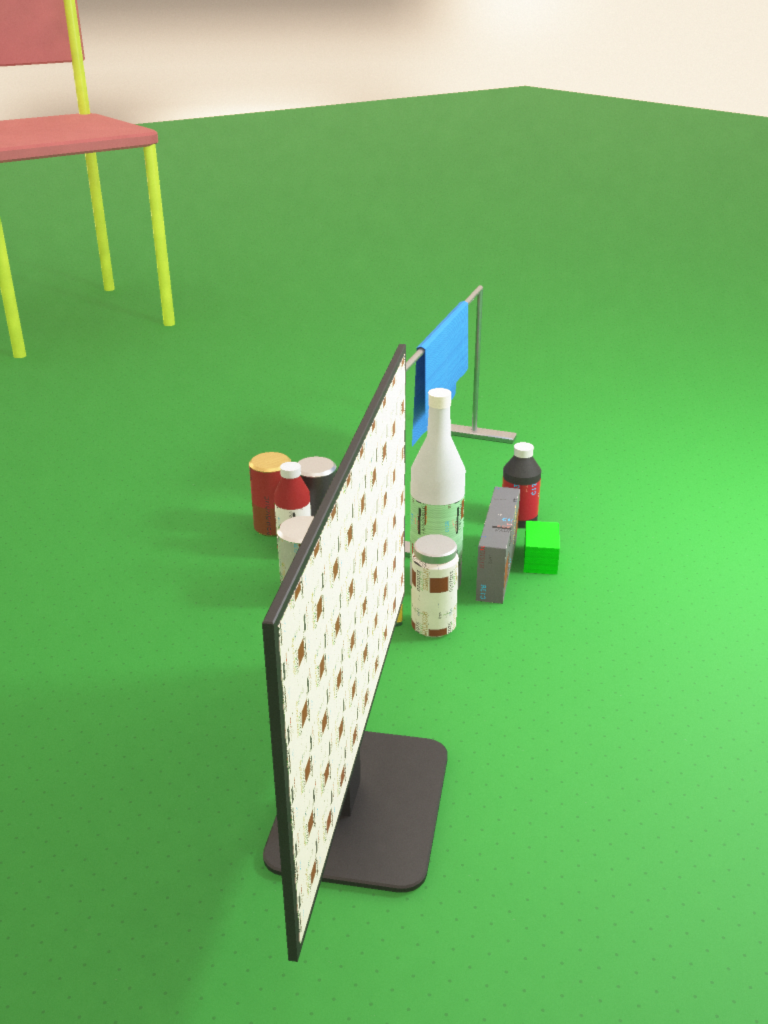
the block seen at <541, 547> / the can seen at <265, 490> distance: 0.43 m.
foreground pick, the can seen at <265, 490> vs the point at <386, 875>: The point at <386, 875>.
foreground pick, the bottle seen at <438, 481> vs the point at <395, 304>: The bottle seen at <438, 481>.
